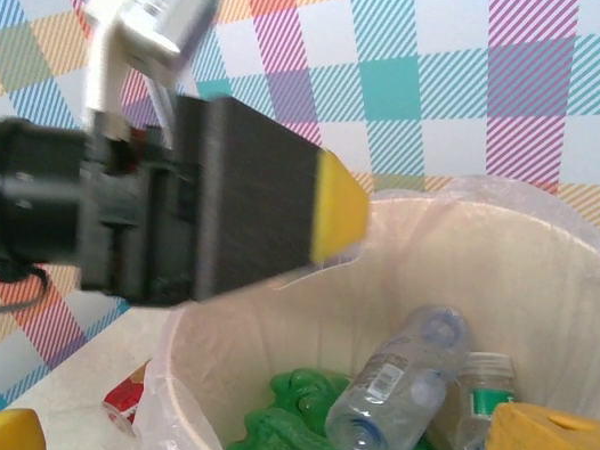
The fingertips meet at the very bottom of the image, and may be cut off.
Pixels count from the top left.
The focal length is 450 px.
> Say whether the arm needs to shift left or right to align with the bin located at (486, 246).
Right
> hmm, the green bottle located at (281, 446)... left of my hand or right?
Right
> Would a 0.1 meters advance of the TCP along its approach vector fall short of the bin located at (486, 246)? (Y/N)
Y
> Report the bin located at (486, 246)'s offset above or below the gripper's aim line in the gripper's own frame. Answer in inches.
Down: 2.5 inches
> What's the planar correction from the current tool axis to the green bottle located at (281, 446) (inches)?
Right: 0.6 inches, down: 6.8 inches
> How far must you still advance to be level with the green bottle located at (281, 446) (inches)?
5.8 inches
